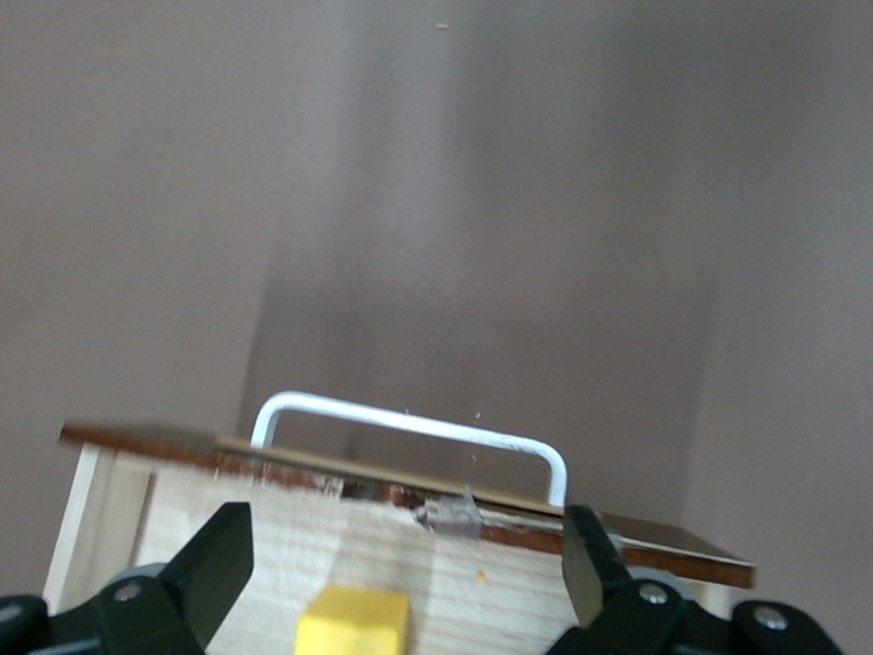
Question: Figure out whether the white handle lies left or right of the hand.
Answer: Left

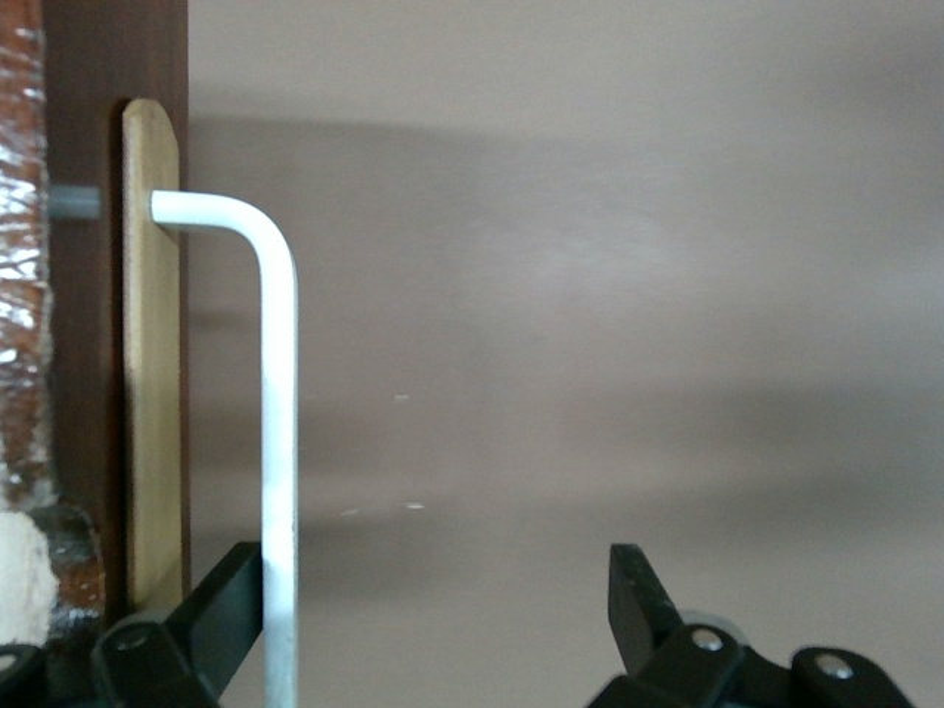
Question: Figure out whether the white U-shaped handle lies left or right of the hand.
Answer: Left

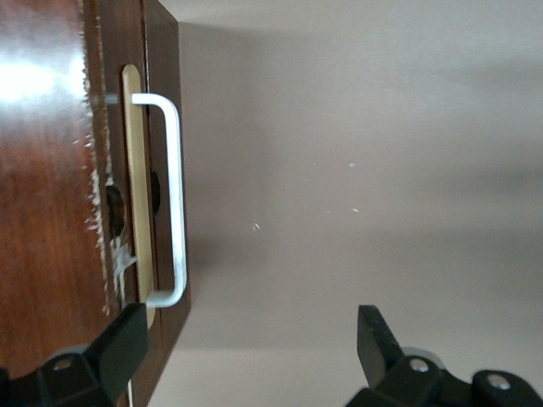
Question: Figure out whether the white handle lies left or right of the hand.
Answer: Left

